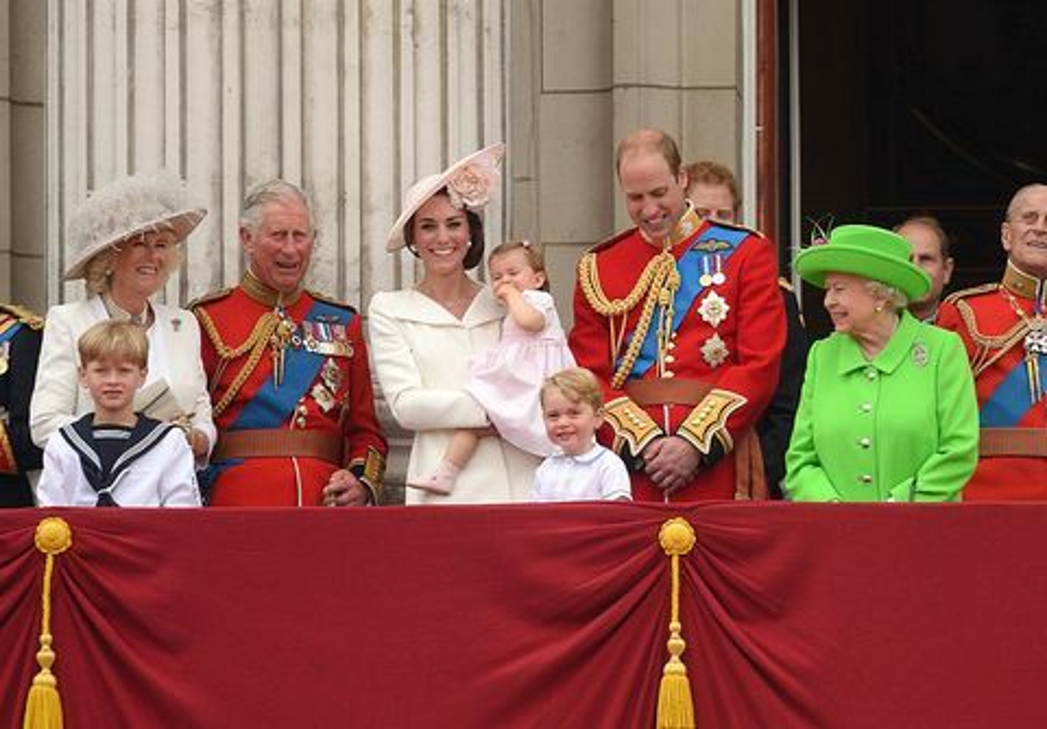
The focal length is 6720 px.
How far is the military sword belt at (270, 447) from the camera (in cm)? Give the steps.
Edge pixels: (217, 443), (343, 446)
Physical size ≈ 37.7 cm
Size in the image = √((343 - 217)² + (446 - 443)²) = 126 px
Depth = focal length × physical size / size in the image = 6720 × 37.7 / 126 = 2010.7 cm
